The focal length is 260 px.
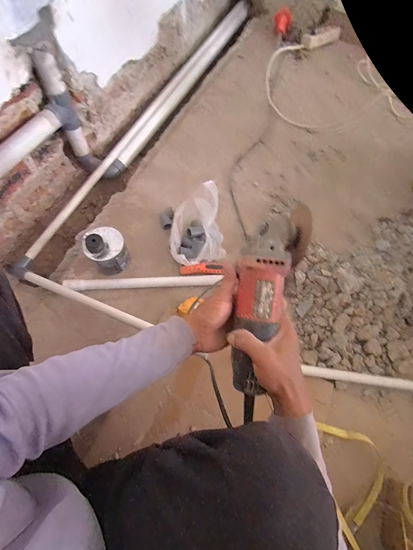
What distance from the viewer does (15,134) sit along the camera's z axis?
64.3 centimetres

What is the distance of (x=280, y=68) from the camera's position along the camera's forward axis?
112.5 cm

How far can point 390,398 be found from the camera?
1.975 ft

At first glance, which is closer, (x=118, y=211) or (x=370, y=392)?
(x=370, y=392)

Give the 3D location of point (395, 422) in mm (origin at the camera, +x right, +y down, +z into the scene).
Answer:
(433, 337, 584)

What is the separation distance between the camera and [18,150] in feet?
2.170

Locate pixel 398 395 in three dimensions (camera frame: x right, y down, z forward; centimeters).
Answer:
(45.2, 28.5, 60.1)

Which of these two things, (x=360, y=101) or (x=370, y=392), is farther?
(x=360, y=101)

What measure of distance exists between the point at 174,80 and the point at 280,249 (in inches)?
43.16

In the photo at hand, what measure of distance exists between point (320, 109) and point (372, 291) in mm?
836

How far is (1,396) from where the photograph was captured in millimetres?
253

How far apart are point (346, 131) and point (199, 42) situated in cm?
81.0

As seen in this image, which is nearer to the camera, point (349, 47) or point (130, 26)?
point (130, 26)

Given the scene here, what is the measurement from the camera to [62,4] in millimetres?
596

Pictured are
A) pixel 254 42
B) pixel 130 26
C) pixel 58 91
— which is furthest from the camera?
pixel 254 42

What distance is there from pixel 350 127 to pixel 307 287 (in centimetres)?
77.1

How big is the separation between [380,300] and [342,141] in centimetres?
69.9

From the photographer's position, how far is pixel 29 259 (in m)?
0.683

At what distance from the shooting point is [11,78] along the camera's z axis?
56.7 cm

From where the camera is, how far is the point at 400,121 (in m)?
0.992

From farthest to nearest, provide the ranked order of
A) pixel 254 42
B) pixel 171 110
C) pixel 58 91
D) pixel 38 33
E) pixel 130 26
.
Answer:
pixel 254 42 → pixel 171 110 → pixel 130 26 → pixel 58 91 → pixel 38 33

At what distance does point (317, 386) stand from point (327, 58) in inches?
55.66

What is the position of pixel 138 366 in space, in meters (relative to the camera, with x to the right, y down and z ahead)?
(-0.083, 0.112, 0.313)
